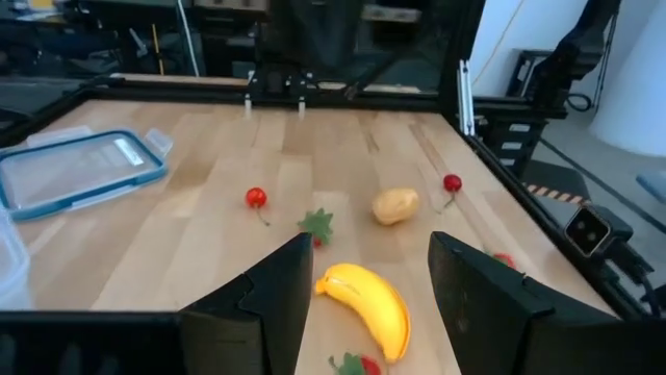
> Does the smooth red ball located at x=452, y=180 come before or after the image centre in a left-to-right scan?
After
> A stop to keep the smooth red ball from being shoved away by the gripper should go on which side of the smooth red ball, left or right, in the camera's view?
Right
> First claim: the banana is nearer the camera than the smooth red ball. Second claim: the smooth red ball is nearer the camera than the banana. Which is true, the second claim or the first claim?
The first claim
